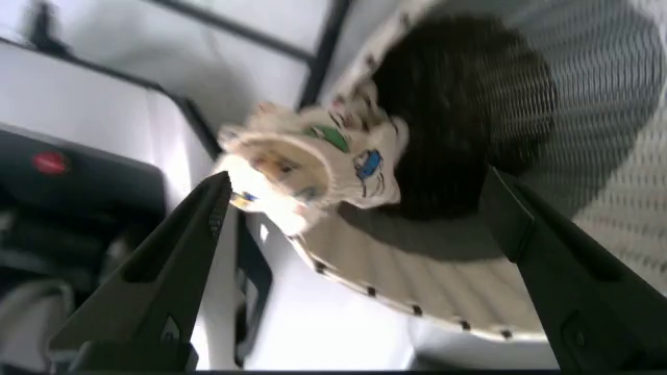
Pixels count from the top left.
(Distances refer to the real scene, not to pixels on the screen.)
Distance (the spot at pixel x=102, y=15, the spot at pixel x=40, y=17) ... 4.0 inches
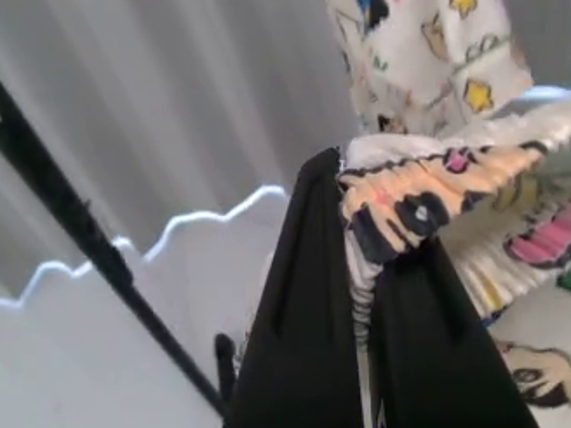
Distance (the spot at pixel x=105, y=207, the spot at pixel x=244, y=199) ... 13.8 inches
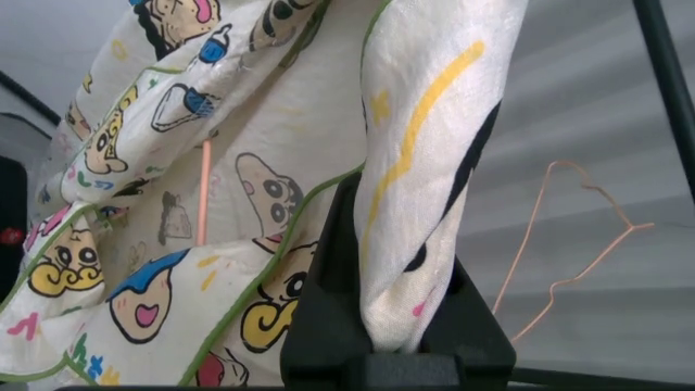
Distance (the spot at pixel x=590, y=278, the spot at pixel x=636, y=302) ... 4.2 inches
